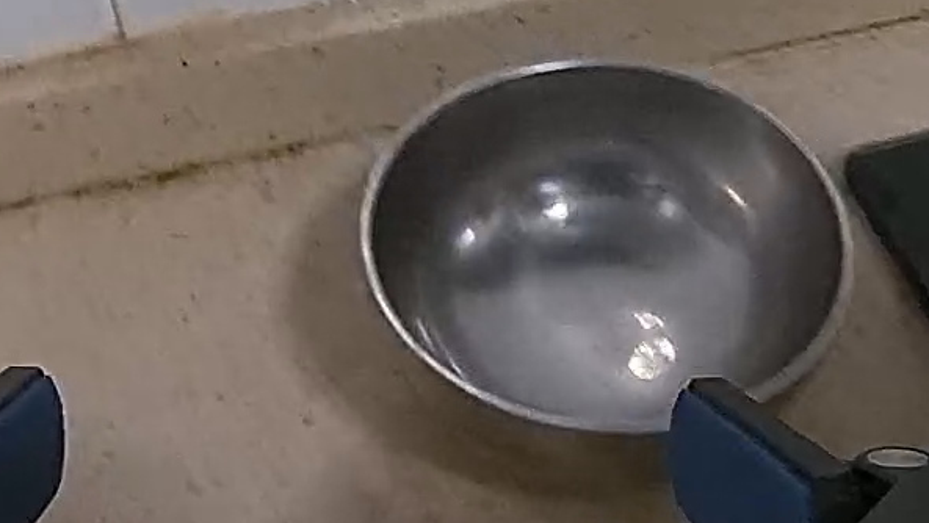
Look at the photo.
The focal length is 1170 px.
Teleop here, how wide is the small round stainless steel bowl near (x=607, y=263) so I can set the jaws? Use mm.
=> 114 millimeters
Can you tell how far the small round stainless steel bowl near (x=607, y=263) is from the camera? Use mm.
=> 296 millimeters
